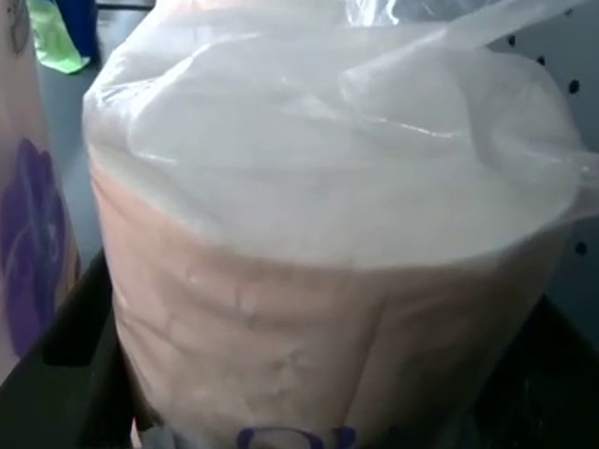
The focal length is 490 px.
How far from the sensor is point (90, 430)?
0.227 feet

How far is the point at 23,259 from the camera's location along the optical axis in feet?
0.475

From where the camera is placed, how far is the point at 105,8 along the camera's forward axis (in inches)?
20.23

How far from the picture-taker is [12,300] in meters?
0.139

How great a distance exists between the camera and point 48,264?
166mm

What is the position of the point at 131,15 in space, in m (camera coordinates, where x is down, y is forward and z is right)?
(-0.219, 0.509, -0.178)

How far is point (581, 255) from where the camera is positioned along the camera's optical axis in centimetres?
22.0

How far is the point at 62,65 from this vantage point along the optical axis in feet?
1.449

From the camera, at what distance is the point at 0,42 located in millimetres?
122

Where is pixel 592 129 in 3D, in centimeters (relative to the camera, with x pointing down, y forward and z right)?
(-3.9, 21.8, 12.1)

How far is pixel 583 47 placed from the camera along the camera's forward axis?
22.4 cm

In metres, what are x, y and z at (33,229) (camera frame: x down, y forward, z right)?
(0.002, 0.152, -0.086)
